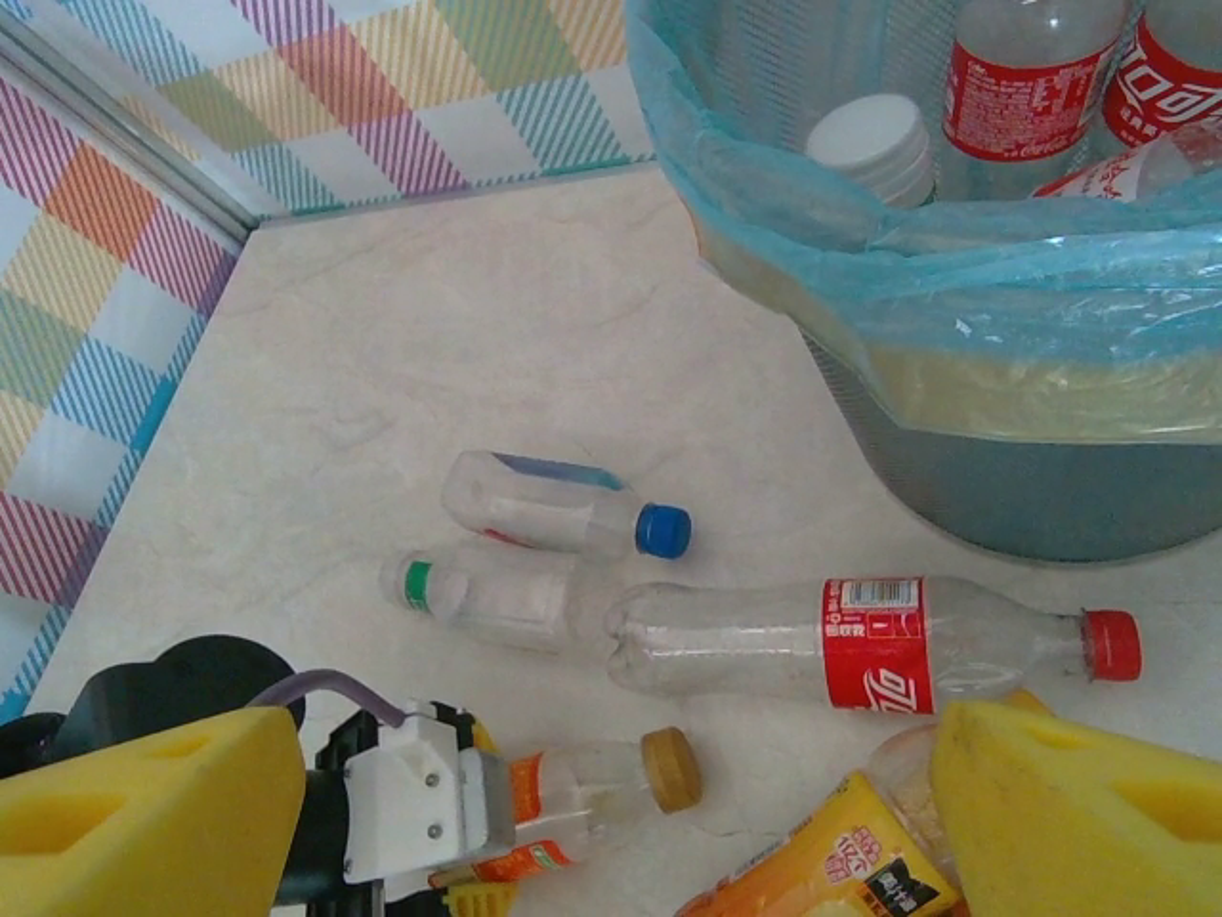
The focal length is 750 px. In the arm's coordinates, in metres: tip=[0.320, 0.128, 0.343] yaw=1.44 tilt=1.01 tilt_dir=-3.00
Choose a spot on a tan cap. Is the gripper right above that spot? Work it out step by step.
Tan cap: at (673, 768)
Where the gripper would land: (865, 828)
Gap right in the picture: about -0.090 m
Gap up in the picture: about 0.030 m
Picture right, in the arm's axes = (cos(yaw), sin(yaw)) = (cos(1.44), sin(1.44)) = (0.130, 0.991)
Picture up, in the arm's axes = (-sin(yaw), cos(yaw)) = (-0.991, 0.130)
Move = gap right * picture right + gap up * picture up = -0.090 * (0.130, 0.991) + 0.030 * (-0.991, 0.130) = (-0.041, -0.085) m
Target = tip + move = (0.320, 0.128) + (-0.041, -0.085) = (0.279, 0.043) m
Length of the move = sqrt((-0.041)^2 + (-0.085)^2) = 0.094 m
Lined up (within 0.02 m)? 0.094 >= 0.02, so no
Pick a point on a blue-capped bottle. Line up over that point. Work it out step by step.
Blue-capped bottle: at (524, 501)
Where the gripper would land: (865, 828)
Gap right in the picture: about -0.175 m
Gap up in the picture: about 0.187 m
Picture right, in the arm's axes = (cos(yaw), sin(yaw)) = (cos(1.44), sin(1.44)) = (0.130, 0.991)
Picture up, in the arm's axes = (-sin(yaw), cos(yaw)) = (-0.991, 0.130)
Move = gap right * picture right + gap up * picture up = -0.175 * (0.130, 0.991) + 0.187 * (-0.991, 0.130) = (-0.208, -0.149) m
Target = tip + move = (0.320, 0.128) + (-0.208, -0.149) = (0.112, -0.021) m
Length of the move = sqrt((-0.208)^2 + (-0.149)^2) = 0.256 m
Lined up before the move (within 0.02 m)? 0.256 >= 0.02, so no
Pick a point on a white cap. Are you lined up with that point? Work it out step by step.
White cap: at (871, 142)
Where the gripper would land: (865, 828)
Gap right in the picture: about 0.054 m
Gap up in the picture: about 0.198 m
Picture right, in the arm's axes = (cos(yaw), sin(yaw)) = (cos(1.44), sin(1.44)) = (0.130, 0.991)
Picture up, in the arm's axes = (-sin(yaw), cos(yaw)) = (-0.991, 0.130)
Move = gap right * picture right + gap up * picture up = 0.054 * (0.130, 0.991) + 0.198 * (-0.991, 0.130) = (-0.189, 0.079) m
Target = tip + move = (0.320, 0.128) + (-0.189, 0.079) = (0.131, 0.207) m
Length of the move = sqrt((-0.189)^2 + 0.079^2) = 0.205 m
Lined up (within 0.02 m)? 0.205 >= 0.02, so no
